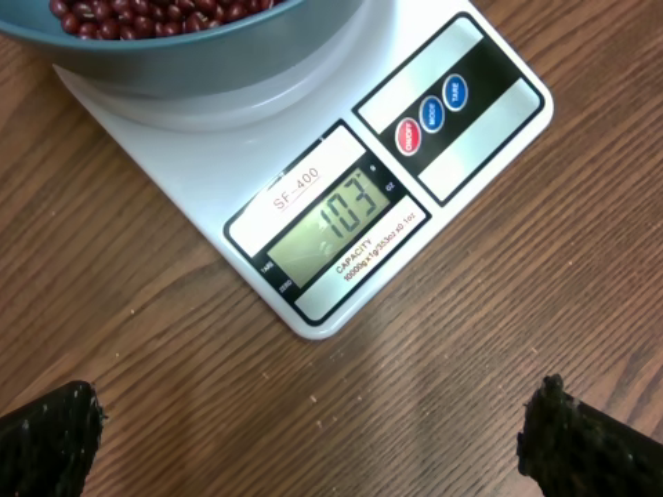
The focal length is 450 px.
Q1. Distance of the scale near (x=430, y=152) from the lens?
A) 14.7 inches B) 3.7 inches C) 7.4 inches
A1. C) 7.4 inches

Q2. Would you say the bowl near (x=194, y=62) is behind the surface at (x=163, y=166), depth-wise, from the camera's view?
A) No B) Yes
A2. A) No

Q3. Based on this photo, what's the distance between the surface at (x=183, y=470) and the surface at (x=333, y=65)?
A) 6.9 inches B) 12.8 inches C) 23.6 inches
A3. A) 6.9 inches

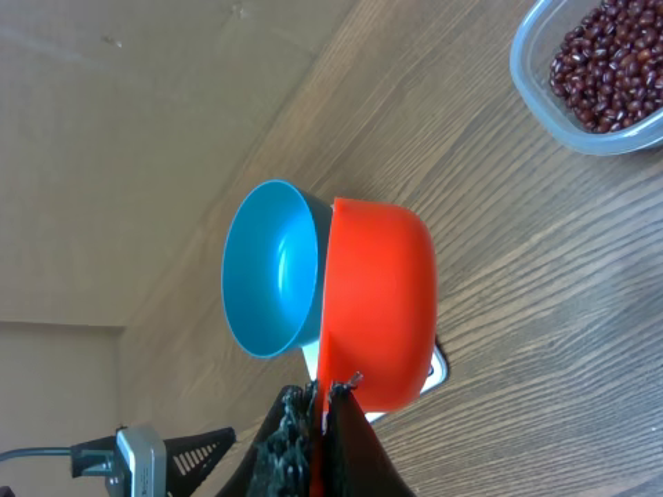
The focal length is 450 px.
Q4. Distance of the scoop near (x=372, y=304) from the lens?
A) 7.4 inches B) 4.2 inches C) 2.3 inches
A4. B) 4.2 inches

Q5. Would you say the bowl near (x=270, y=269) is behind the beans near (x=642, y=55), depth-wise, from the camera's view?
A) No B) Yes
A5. B) Yes

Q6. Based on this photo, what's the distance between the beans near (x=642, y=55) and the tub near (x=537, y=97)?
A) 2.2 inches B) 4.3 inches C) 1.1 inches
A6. A) 2.2 inches

